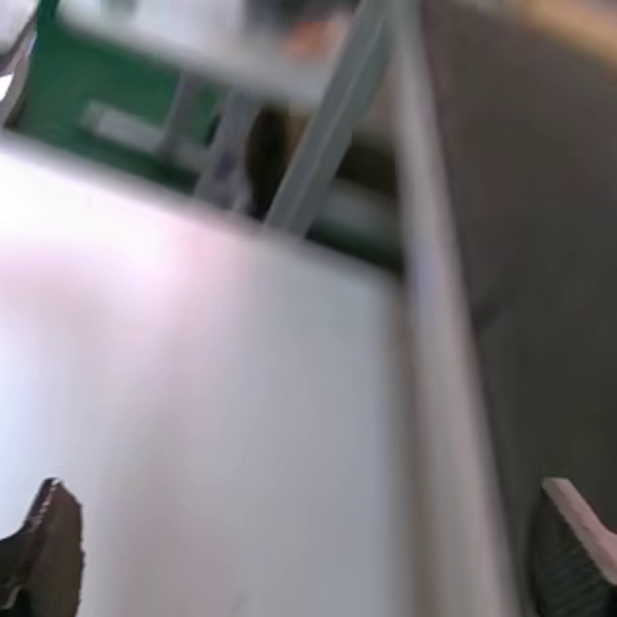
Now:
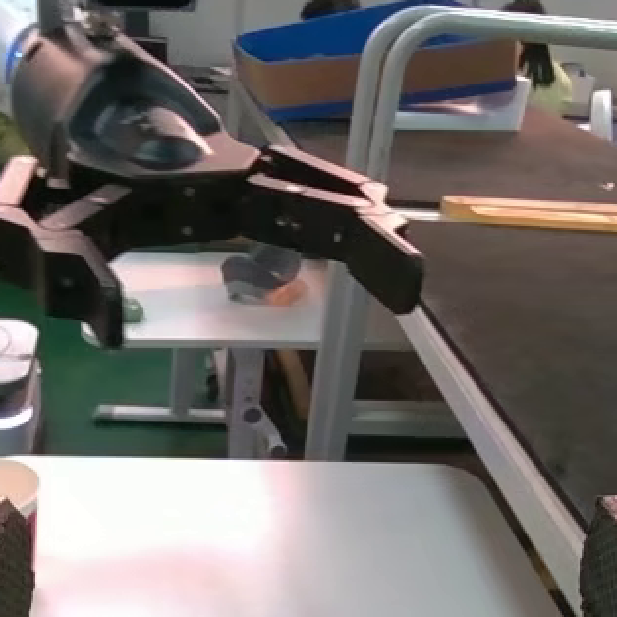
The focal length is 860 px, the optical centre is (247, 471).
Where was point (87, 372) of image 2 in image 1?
[90, 72]
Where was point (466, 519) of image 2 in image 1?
[385, 349]
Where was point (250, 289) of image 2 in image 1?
[274, 16]
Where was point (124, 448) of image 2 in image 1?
[98, 165]
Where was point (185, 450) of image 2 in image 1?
[161, 189]
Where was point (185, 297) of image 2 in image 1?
out of view
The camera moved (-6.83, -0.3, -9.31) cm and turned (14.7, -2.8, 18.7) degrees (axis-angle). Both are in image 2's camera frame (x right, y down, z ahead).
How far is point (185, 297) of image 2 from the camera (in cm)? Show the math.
In image 1: out of view, so can't triangulate
Depth ≈ 156.7 cm
